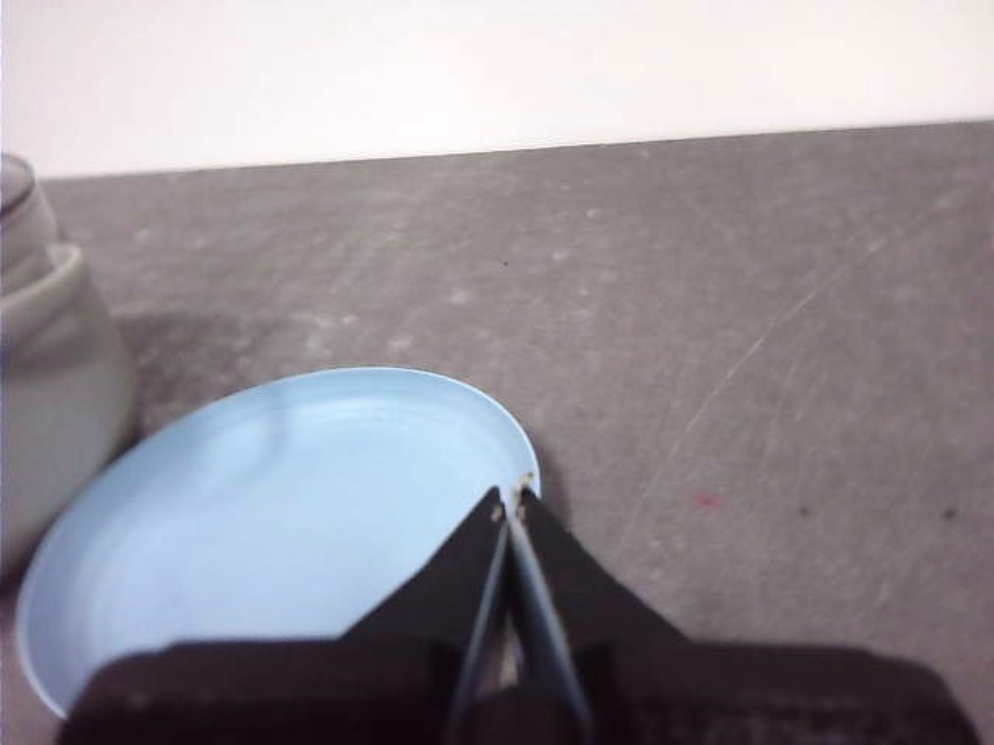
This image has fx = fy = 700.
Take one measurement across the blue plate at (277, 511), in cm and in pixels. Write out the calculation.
Physical size ≈ 20.1 cm
Edge pixels: (21, 591), (528, 443)
Apparent size = √((528 − 21)² + (591 − 443)²) = 528 px
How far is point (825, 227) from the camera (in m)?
0.495
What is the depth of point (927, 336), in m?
0.370
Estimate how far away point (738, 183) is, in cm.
58.6
